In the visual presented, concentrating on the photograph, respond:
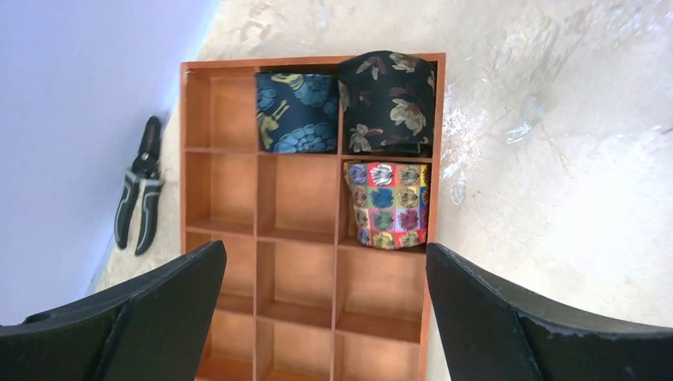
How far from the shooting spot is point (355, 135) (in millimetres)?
280

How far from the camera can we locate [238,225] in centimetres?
38.3

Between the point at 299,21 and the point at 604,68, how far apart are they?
0.959ft

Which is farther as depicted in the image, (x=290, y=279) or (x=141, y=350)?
(x=290, y=279)

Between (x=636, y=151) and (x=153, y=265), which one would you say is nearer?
(x=636, y=151)

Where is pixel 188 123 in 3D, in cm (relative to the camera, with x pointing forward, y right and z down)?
(36.1, -16.2, -7.2)

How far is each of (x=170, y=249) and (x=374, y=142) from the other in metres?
0.312

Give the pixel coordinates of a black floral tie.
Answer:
(388, 101)

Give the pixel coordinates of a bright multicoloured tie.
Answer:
[387, 205]

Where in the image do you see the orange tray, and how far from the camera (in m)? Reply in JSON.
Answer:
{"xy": [239, 198], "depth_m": 0.393}

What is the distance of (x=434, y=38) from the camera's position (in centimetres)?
33.0

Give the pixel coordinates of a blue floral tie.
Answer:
(295, 111)

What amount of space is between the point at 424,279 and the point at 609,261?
0.167m

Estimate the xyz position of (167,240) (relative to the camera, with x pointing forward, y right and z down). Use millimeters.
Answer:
(429, -218, 61)

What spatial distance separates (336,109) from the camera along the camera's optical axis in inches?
12.19

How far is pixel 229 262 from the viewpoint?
0.401m

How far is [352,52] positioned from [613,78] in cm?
23.6

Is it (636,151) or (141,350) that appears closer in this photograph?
(141,350)

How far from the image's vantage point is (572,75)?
303 mm

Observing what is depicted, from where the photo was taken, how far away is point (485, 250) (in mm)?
335

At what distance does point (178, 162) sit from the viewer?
416 millimetres
